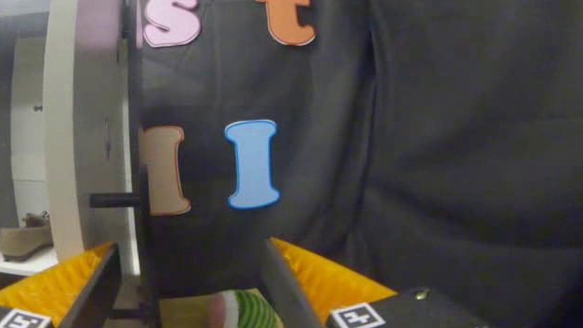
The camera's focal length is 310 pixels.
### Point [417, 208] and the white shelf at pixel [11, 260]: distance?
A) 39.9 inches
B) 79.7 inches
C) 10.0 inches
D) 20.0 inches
A

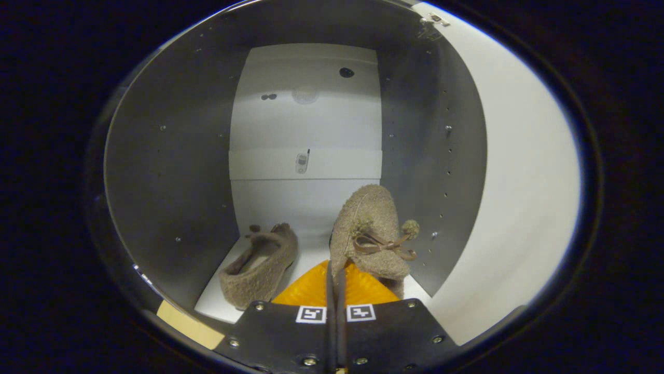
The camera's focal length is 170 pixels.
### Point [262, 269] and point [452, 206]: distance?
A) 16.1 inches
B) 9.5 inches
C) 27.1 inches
B

